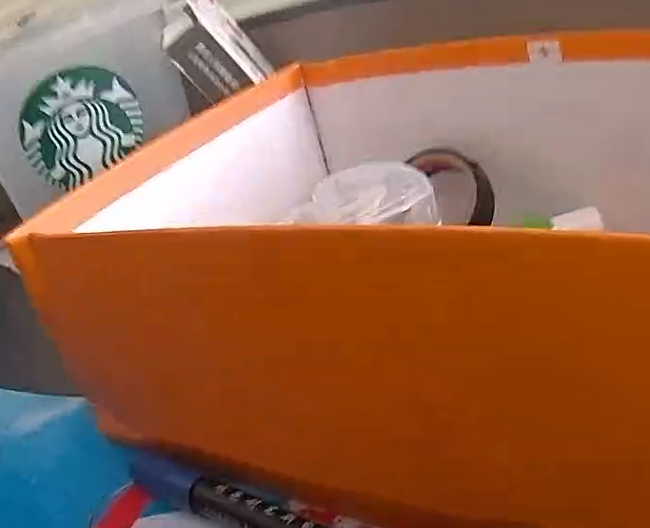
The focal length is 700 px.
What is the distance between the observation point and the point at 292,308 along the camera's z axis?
0.176 metres

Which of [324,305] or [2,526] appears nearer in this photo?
[324,305]

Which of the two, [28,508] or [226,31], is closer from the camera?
[28,508]

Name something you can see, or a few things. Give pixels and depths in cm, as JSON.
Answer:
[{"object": "tape roll", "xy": [463, 176], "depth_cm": 35.9}, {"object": "plastic cup", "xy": [368, 195], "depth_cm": 23.6}]

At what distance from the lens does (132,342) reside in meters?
0.234

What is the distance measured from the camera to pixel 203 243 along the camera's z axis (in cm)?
18.5

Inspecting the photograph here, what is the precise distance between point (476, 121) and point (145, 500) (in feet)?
0.763

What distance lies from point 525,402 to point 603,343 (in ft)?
0.083

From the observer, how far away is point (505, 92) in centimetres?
32.7

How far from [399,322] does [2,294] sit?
493mm

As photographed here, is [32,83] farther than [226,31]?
No

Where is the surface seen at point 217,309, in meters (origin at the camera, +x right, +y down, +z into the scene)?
(-0.030, 0.012, 0.195)

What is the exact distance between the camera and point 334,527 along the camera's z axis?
0.207 metres

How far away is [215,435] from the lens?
231 mm

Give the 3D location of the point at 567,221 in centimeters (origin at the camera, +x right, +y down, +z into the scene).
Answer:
(11.2, -2.3, 31.9)

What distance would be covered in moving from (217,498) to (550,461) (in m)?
0.124

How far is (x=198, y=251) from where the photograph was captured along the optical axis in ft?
0.615

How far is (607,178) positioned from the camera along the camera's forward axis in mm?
316
